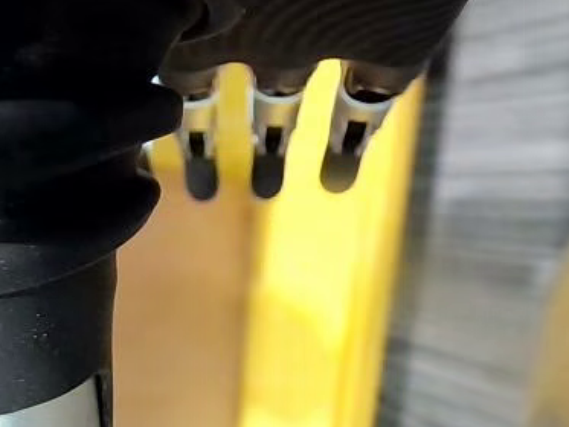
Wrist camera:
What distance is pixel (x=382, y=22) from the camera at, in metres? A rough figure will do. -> 0.09 metres.
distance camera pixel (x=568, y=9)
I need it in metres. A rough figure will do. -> 0.58 metres.
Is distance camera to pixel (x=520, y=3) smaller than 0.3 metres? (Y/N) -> N.
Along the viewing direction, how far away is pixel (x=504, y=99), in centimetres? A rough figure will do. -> 61 centimetres.
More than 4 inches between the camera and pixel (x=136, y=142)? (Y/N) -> N.
